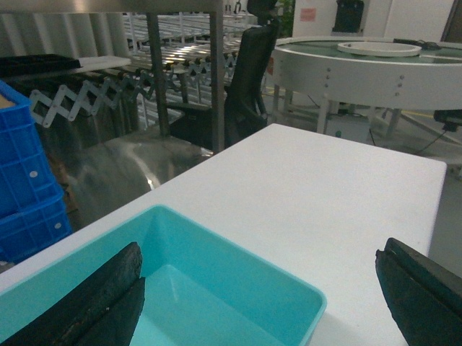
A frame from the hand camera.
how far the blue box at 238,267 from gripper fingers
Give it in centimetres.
Around 23.0 centimeters.
